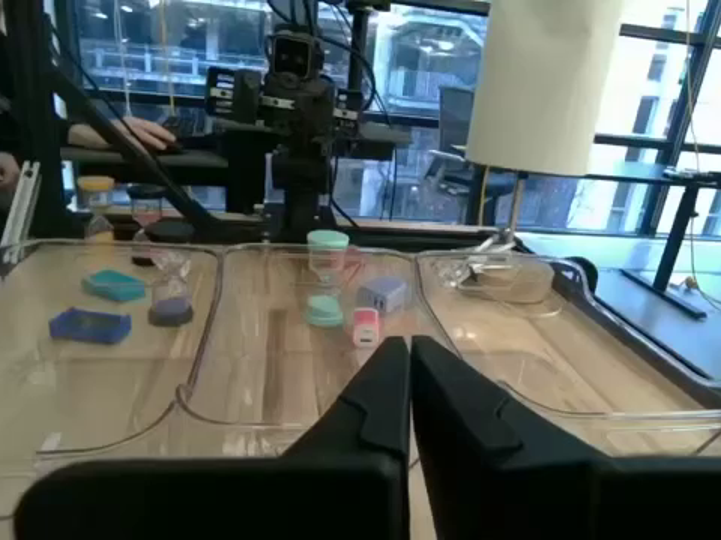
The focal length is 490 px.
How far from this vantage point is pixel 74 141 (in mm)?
824

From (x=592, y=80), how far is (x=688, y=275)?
3793 millimetres

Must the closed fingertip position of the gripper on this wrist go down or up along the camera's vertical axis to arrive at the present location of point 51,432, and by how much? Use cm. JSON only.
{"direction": "down", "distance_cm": 9.6}

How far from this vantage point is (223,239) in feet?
2.47

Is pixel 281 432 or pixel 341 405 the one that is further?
pixel 281 432

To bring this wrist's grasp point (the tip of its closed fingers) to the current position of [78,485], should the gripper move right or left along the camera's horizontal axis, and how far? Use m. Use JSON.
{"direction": "left", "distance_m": 0.033}

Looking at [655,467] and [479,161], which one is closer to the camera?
[655,467]

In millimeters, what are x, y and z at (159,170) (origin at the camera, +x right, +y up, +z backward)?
(-292, 145, -709)

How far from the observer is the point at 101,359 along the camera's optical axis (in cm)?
43.2

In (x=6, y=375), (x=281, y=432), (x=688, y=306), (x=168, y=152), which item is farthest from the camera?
(x=688, y=306)

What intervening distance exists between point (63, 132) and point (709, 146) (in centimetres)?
505.4

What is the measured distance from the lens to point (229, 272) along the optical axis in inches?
25.56

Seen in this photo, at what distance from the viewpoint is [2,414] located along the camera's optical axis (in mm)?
353

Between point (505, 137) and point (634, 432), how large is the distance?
1.165 feet

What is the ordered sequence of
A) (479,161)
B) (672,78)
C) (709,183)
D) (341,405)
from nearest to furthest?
(341,405) → (479,161) → (709,183) → (672,78)

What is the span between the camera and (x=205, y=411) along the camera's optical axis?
1.245 ft

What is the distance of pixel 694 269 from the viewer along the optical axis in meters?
3.77

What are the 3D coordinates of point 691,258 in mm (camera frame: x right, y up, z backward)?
(2770, 94, -3966)

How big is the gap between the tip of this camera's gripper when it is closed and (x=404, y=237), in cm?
73.0

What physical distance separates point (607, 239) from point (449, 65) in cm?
206.6

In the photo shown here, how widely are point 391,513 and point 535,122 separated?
0.60 meters

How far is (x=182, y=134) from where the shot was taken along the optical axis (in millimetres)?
1134

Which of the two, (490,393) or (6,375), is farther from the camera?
(6,375)

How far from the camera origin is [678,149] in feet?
13.68

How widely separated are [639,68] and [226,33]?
10.699ft

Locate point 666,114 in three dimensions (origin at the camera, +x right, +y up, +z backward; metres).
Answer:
(2.611, 1.328, -4.055)

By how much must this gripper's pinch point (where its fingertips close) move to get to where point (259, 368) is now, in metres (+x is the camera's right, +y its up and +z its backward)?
(-0.105, -0.071, -0.336)
